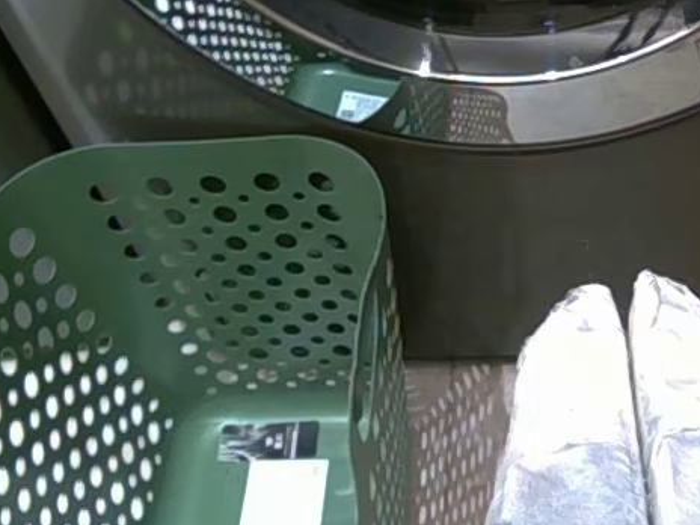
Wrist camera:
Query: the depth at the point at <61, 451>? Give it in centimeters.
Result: 76.3 centimeters
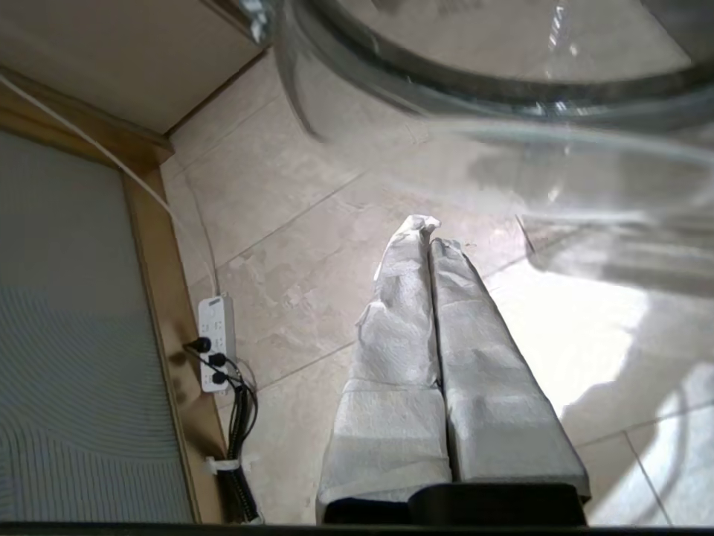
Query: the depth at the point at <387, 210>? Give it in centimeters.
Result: 105.4 centimeters
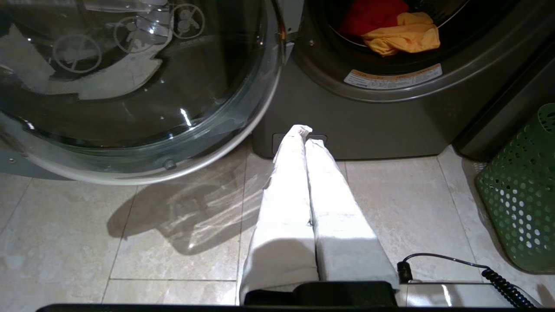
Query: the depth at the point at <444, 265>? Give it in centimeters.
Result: 78.4 centimeters
